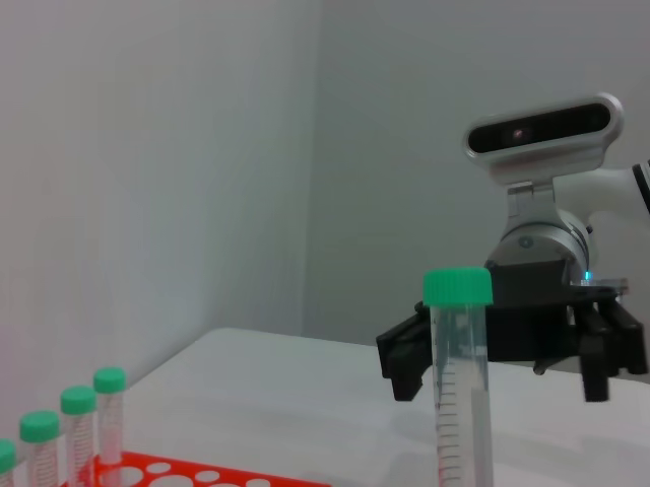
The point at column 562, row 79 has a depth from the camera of 40 inches.
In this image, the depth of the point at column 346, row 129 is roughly 44 inches.
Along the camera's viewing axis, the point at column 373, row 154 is 44 inches out.
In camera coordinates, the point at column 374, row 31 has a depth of 42 inches.
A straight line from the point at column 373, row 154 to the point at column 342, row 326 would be 13 inches long.
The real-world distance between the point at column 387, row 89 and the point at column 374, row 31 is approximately 4 inches.
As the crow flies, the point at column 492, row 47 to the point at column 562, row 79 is 5 inches.
